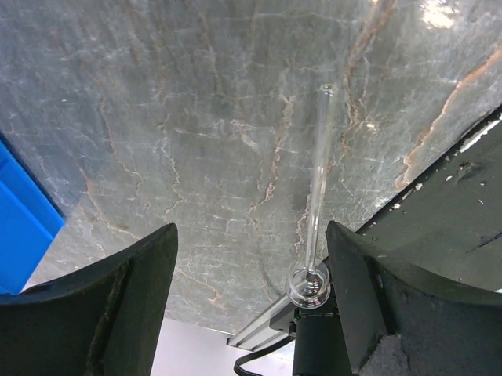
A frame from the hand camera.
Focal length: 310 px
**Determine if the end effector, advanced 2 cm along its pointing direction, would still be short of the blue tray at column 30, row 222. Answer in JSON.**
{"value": true}

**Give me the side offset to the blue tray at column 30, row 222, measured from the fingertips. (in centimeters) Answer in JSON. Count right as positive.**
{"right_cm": -16.2}

